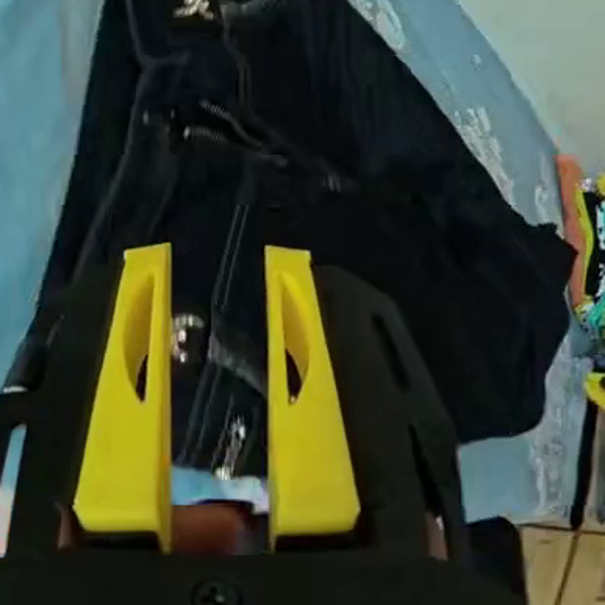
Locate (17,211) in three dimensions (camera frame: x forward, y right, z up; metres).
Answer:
(0.243, -0.185, 0.058)

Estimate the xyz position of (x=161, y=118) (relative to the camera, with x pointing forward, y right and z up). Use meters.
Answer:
(0.314, -0.107, 0.146)

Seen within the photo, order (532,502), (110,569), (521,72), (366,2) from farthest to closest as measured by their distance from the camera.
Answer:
(521,72), (532,502), (366,2), (110,569)

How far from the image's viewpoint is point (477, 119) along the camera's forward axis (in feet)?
2.64

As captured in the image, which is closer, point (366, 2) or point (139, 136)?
point (139, 136)

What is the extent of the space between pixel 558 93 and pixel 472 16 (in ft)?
1.17

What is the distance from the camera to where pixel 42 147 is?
25.9cm

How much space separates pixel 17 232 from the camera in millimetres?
242

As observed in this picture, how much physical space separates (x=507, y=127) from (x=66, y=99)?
3.138 feet

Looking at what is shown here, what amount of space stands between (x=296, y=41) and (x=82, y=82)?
0.26 m

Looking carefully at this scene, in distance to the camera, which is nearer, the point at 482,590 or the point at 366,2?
the point at 482,590

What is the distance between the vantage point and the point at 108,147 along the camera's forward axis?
287 mm

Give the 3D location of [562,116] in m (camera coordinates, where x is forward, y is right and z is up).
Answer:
(1.134, 0.792, 0.521)

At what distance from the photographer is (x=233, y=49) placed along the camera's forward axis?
376 millimetres

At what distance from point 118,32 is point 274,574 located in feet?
1.28

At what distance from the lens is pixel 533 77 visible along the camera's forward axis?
103.5cm

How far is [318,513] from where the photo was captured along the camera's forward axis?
67 millimetres

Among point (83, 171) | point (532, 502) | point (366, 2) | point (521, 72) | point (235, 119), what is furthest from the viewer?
point (521, 72)

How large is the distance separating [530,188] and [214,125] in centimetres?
88.9

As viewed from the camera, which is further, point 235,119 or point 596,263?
point 596,263

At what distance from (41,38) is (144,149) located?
12.7cm

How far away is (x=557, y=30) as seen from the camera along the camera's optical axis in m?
0.89

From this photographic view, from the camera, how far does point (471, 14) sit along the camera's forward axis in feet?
2.97
